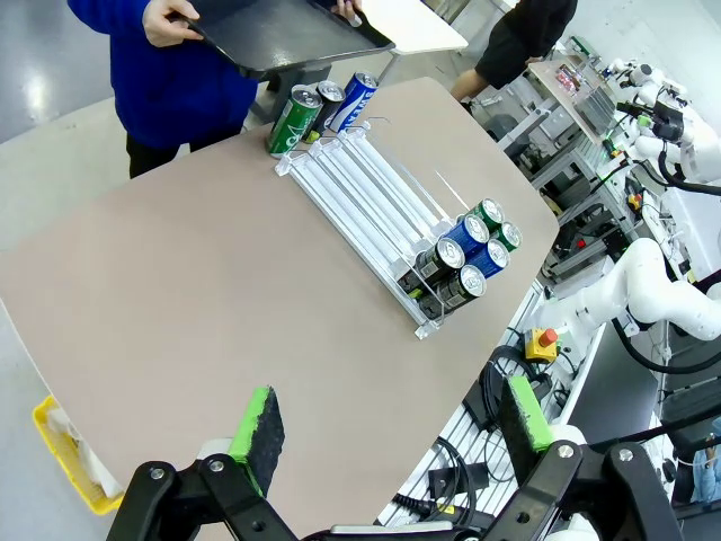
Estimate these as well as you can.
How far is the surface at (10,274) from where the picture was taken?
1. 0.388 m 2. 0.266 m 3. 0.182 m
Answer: 1
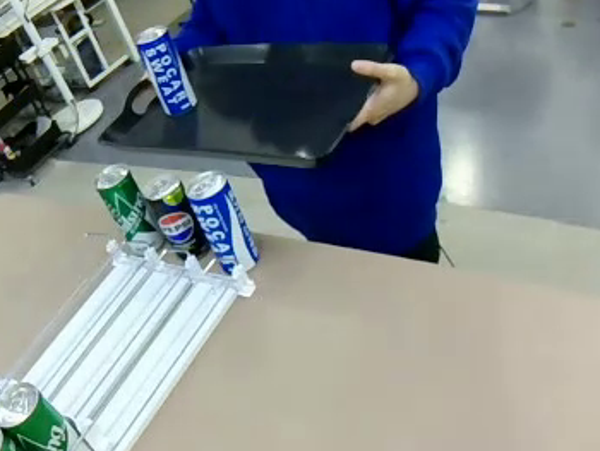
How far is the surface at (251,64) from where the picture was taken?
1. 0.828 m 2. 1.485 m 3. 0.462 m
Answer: 1
